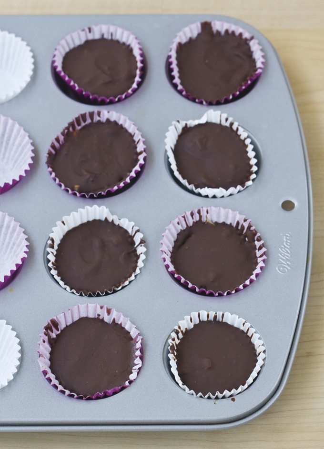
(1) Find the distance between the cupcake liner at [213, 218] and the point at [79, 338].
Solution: Best guess: 9.1cm.
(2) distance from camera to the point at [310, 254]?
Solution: Depth: 45.4cm.
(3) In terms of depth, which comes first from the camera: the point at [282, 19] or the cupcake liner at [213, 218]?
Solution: the cupcake liner at [213, 218]
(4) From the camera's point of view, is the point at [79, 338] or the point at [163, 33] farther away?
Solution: Probably the point at [163, 33].
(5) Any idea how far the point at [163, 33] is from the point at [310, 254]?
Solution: Approximately 15.4cm.
